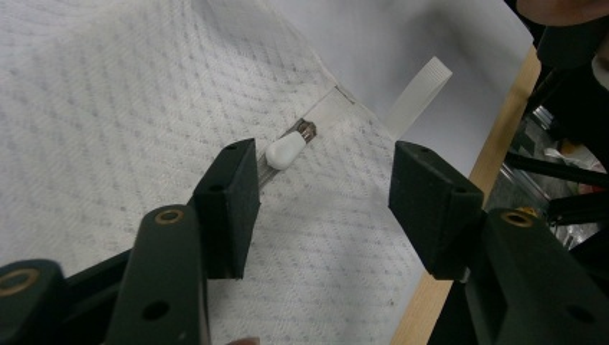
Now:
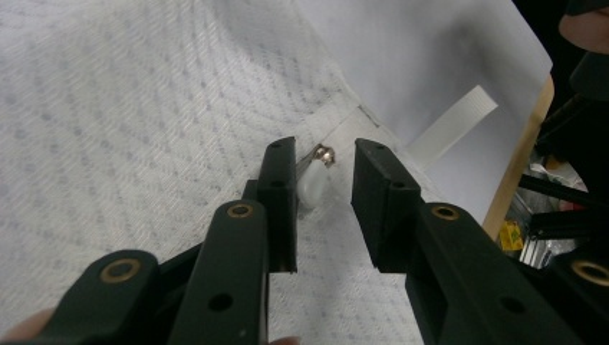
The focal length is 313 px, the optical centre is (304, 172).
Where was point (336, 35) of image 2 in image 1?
[313, 26]
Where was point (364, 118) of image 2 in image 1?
[340, 96]
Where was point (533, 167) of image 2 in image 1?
[548, 153]
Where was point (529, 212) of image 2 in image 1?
[545, 197]
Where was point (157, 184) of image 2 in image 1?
[162, 157]
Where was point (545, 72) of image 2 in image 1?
[524, 47]
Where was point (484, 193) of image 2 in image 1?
[465, 159]
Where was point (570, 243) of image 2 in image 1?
[593, 227]
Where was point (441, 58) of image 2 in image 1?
[416, 40]
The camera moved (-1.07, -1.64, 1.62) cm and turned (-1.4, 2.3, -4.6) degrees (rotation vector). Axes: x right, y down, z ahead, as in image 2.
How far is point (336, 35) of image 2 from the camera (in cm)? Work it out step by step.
Match in image 1: (313, 26)
Lens distortion: small
Without the rotation = (313, 26) rotated by (1.4, -2.3, 4.6) degrees = (313, 17)
Parallax in x = 313 - 336 = -23 px
Pixels from centre = 313 - 304 = 9 px
Depth = (focal length * move right - pixels from centre * move ahead) / parallax = (313 * (-1.07) - 9 * 1.62) / (-23) = (-334.91 - 14.58) / (-23) = -349.49 / (-23) = 15.2 cm
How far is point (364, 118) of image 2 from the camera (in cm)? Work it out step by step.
Match in image 1: (340, 96)
Lens distortion: small
Without the rotation = (340, 96) rotated by (1.4, -2.3, 4.6) degrees = (334, 91)
Parallax in x = 334 - 364 = -30 px
Pixels from centre = 334 - 304 = 30 px
Depth = (focal length * move right - pixels from centre * move ahead) / parallax = (313 * (-1.07) - 30 * 1.62) / (-30) = (-334.91 - 48.6) / (-30) = -383.51 / (-30) = 12.8 cm
